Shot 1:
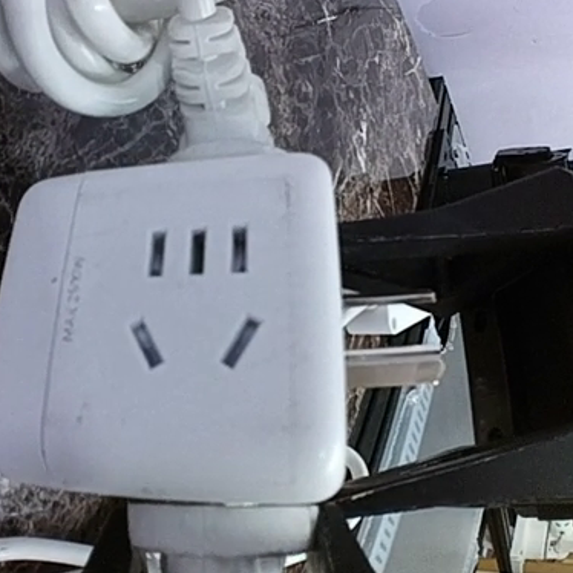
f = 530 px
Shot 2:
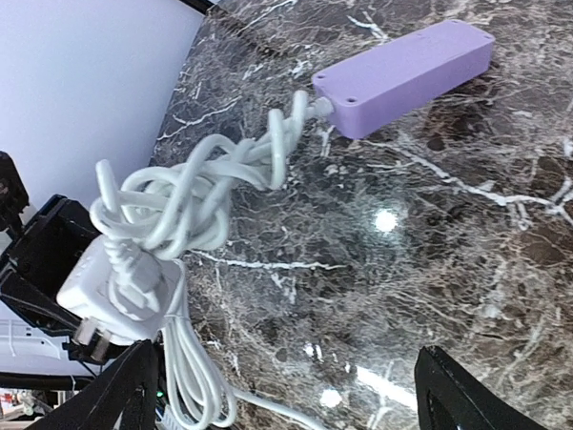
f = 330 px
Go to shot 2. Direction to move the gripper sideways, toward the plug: left.
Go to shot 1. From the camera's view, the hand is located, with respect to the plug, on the right.
